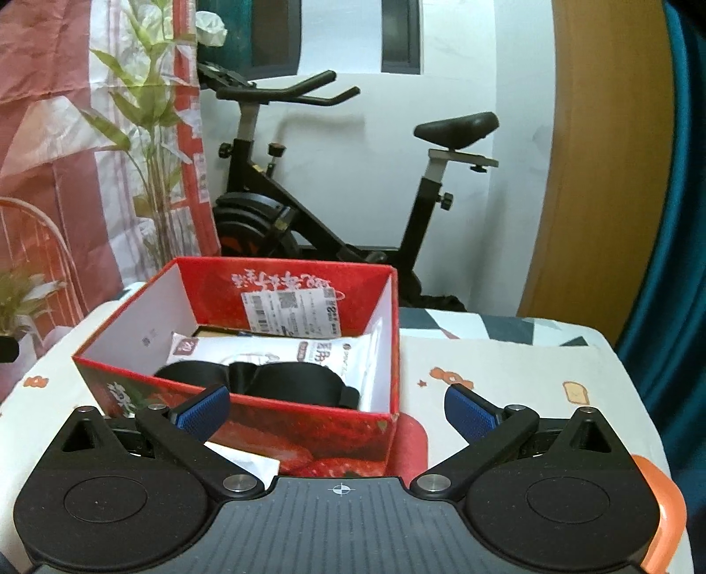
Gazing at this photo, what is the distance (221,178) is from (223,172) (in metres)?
0.023

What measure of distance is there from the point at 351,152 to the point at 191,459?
1.213 metres

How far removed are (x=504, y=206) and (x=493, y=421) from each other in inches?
39.44

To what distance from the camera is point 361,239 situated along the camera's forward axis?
1.269 metres

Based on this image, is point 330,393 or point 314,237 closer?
point 330,393

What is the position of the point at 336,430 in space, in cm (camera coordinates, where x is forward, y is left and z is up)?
(21.7, 0.1, -8.4)

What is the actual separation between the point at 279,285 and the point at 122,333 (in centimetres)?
20.6

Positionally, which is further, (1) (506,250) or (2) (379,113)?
(2) (379,113)

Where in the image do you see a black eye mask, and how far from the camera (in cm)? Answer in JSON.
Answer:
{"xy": [265, 378], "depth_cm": 32.7}

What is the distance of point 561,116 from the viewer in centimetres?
45.3

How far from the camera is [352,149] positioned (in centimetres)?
110.2

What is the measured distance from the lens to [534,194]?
0.648m

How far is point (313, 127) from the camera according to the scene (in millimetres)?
1087

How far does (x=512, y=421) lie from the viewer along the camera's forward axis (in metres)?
0.077

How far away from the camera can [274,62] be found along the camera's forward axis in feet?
3.567

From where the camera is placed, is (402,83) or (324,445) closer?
(324,445)

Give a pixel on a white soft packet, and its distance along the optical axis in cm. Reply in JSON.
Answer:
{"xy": [283, 351], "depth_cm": 35.8}

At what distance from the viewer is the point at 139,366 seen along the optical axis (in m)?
0.337

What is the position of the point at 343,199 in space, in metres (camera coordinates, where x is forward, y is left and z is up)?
(1.204, -0.023, 0.415)
